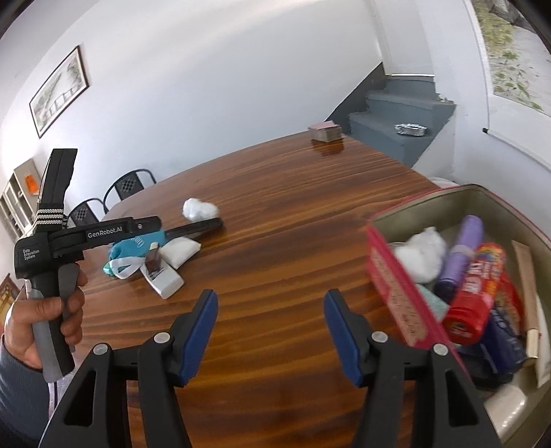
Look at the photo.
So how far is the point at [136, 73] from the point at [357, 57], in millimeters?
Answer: 1971mm
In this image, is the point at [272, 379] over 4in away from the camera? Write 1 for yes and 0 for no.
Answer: 1
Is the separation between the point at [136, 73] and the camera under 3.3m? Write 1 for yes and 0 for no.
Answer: 1
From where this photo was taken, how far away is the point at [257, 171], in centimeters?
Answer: 55.3cm
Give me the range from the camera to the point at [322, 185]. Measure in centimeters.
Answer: 39.7cm
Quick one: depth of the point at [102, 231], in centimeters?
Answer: 14.5cm
